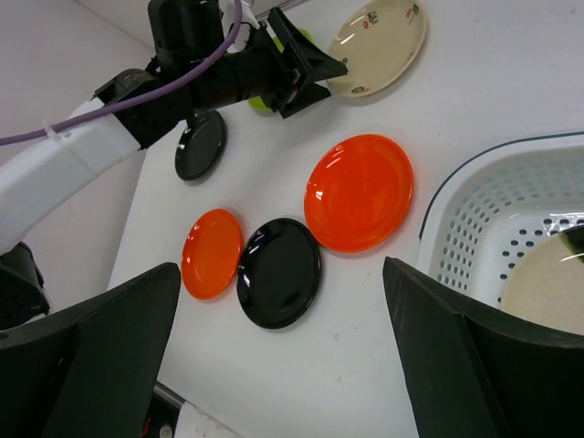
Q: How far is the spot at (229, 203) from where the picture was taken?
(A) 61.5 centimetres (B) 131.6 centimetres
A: (A)
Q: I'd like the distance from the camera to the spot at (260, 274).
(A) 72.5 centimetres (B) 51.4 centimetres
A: (B)
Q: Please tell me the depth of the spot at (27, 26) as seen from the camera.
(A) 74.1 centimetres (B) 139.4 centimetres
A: (A)
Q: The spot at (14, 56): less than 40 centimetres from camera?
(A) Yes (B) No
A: (B)
